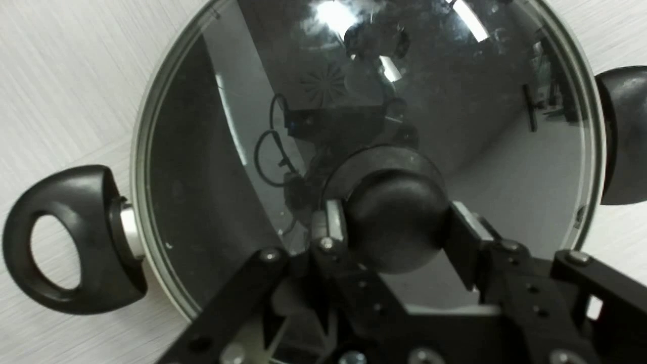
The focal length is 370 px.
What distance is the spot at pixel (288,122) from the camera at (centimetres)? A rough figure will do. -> around 20 centimetres
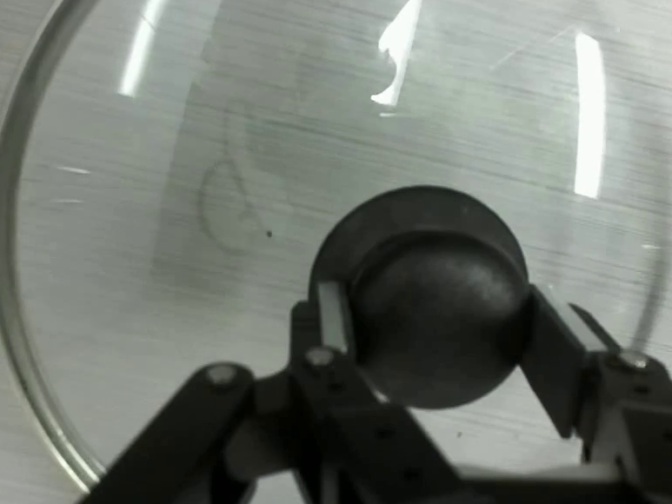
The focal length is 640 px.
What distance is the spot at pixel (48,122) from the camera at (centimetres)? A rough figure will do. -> around 24 centimetres
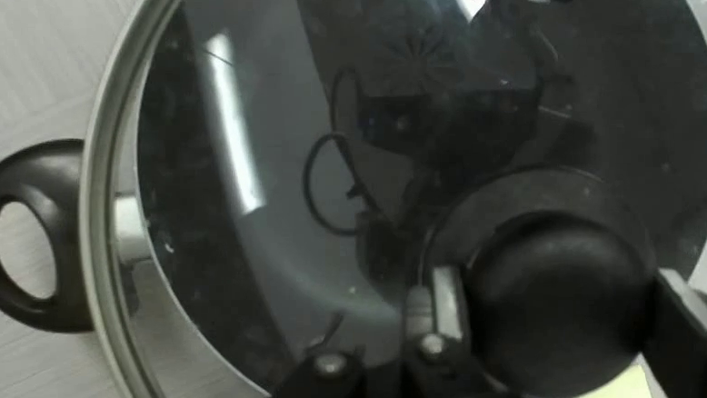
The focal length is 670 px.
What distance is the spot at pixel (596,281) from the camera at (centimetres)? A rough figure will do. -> around 15 centimetres
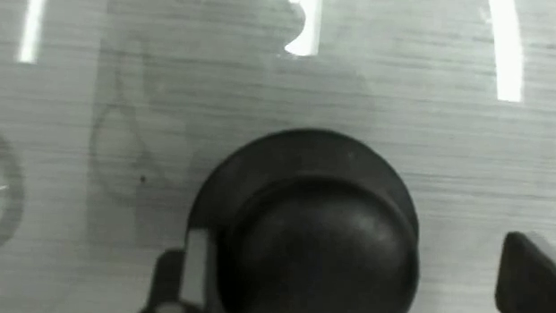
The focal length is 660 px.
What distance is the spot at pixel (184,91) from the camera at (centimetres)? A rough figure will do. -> around 20 centimetres
